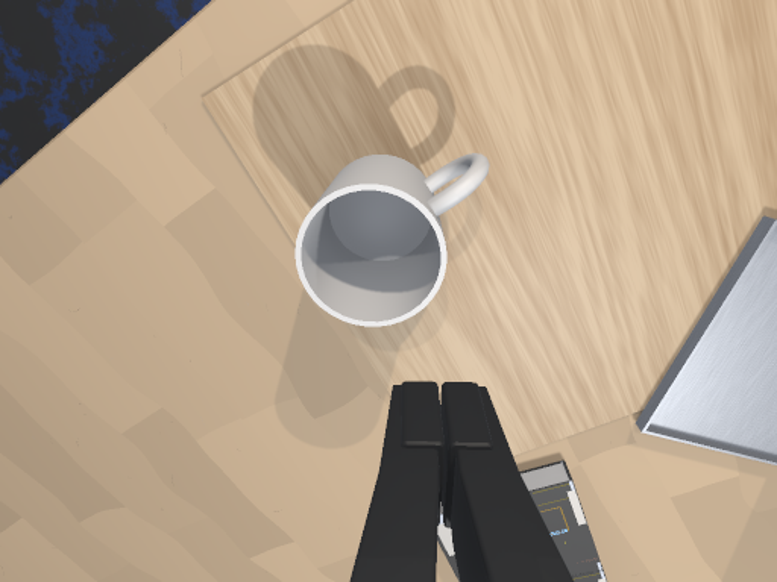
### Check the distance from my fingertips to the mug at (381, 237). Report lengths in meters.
0.217

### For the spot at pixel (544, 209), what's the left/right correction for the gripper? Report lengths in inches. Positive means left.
-3.4

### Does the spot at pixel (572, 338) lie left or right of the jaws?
right

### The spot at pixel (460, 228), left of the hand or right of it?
right

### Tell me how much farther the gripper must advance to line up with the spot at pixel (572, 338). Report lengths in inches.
8.6

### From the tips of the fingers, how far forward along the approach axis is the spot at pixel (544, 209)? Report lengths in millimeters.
218

